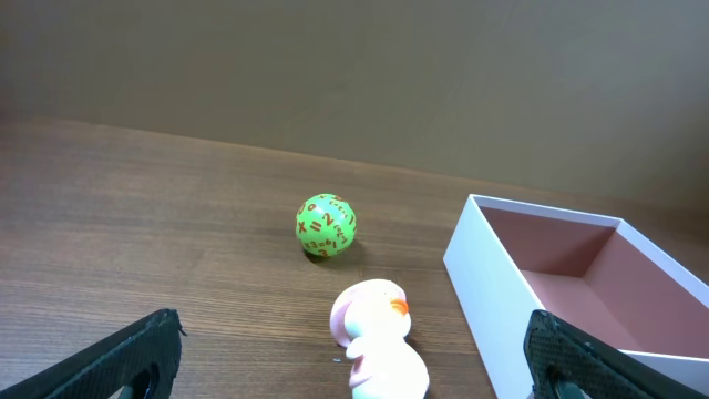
Before approaching the small white-and-pink duck, the arm must first move 0.015 m to the right and 0.128 m down.
The forward distance from the fingertips along the approach axis to the small white-and-pink duck is 0.114 m.
The green ball has a depth from the camera of 0.352 m.
With respect to the gripper tips, the lateral displacement of the green ball is 0.028 m to the left.
